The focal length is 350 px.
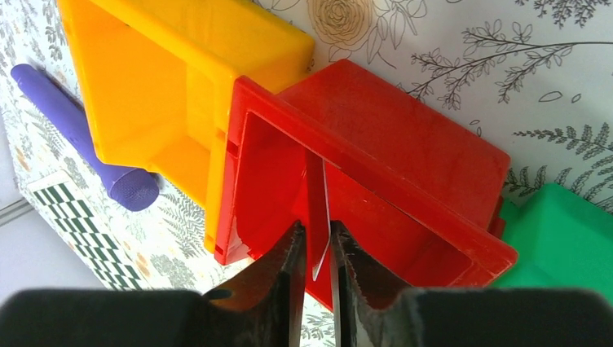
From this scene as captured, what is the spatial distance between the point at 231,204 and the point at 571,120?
165 mm

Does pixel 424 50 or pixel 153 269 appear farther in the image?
pixel 153 269

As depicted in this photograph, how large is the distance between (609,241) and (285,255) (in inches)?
5.36

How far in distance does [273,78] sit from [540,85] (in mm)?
123

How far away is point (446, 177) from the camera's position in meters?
0.14

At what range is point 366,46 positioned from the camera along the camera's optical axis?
0.18m

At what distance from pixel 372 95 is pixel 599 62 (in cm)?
9.1

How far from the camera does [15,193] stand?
0.91 metres

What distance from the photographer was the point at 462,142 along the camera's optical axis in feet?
0.53

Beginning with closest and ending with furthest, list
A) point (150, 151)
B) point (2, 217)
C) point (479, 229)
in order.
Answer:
point (479, 229), point (150, 151), point (2, 217)

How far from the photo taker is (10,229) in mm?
940

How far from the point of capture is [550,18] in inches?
5.32

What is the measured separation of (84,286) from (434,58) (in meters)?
1.10

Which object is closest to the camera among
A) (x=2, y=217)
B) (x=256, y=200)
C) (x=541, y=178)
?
(x=541, y=178)

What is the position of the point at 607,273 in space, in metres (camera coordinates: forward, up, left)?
(0.122, -0.036, -0.110)

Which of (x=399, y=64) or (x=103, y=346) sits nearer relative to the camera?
(x=103, y=346)

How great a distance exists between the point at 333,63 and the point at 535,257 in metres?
0.13

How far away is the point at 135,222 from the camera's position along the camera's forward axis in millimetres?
535

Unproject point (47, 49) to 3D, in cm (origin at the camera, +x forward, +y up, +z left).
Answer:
(40.4, 13.9, 28.8)

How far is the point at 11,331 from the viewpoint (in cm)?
3.3

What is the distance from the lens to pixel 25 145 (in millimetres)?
656

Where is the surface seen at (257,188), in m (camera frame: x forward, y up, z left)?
(0.202, -0.009, 0.028)

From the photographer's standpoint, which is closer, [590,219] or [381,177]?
[381,177]
